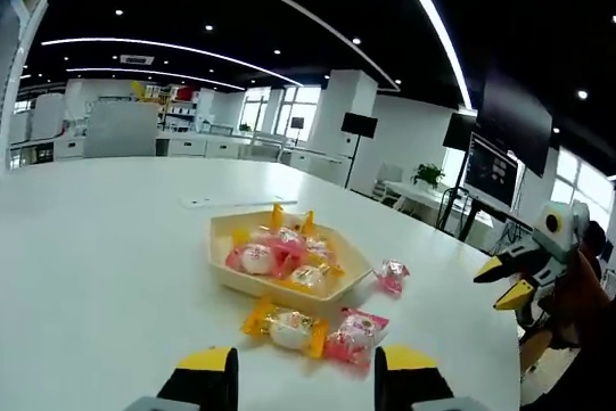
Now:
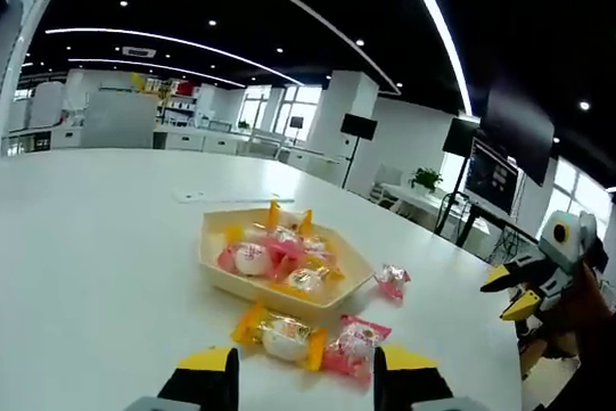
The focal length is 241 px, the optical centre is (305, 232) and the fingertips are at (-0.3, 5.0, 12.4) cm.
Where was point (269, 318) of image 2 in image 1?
[274, 311]
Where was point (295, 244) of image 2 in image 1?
[297, 243]
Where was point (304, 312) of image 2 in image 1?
[307, 305]
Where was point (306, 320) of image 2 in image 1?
[309, 312]
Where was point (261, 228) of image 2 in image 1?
[265, 230]
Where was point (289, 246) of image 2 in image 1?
[292, 246]
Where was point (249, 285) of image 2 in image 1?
[256, 282]
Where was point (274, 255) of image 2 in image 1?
[279, 254]
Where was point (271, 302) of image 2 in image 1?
[276, 297]
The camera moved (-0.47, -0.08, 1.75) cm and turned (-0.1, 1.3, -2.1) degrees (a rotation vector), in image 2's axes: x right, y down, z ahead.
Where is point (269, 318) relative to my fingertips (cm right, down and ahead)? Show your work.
Same point in image 1: (274, 311)
Lens distortion: small
Corrected for the turn = (274, 311) rotated by (0.1, -1.3, 2.1) degrees = (266, 310)
Parallax in y = 310 − 318 = -8 px, too small to triangulate
Depth ≈ 17.6 cm
Right of the camera ≈ -2.8 cm
Down from the camera ≈ 6.6 cm
Offset = (right, down, depth) − fingertips = (-2.8, 6.6, 17.6) − (-0.3, 5.0, 12.4) = (-2.5, 1.6, 5.2) cm
Between the fingers? no
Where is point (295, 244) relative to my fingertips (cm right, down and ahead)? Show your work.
Same point in image 1: (297, 243)
Lens distortion: small
Corrected for the turn = (297, 243) rotated by (0.1, -1.3, 2.1) degrees = (291, 242)
Parallax in x = 291 − 295 = -4 px, too small to triangulate
Depth ≈ 25.8 cm
Right of the camera = (x − centre x) × depth / focal length = (295 − 305) × 25.8 / 241 = -1.1 cm
Down from the camera = (y − centre y) × depth / focal length = (244 − 232) × 25.8 / 241 = 1.3 cm
Offset = (right, down, depth) − fingertips = (-1.1, 1.3, 25.8) − (-0.3, 5.0, 12.4) = (-0.8, -3.7, 13.4) cm
Between the fingers? no
